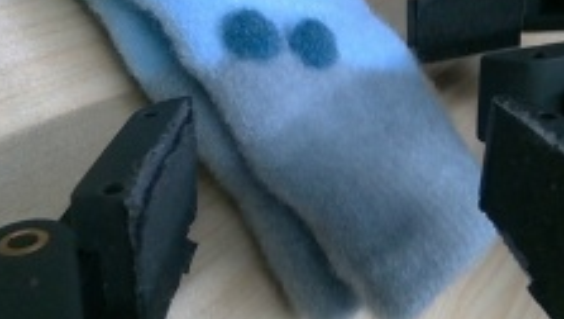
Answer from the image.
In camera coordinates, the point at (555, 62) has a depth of 10.4 cm.
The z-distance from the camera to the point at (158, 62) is 11.1 cm.
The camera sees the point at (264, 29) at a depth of 11.2 cm.
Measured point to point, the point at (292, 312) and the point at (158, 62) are 6.4 cm apart.
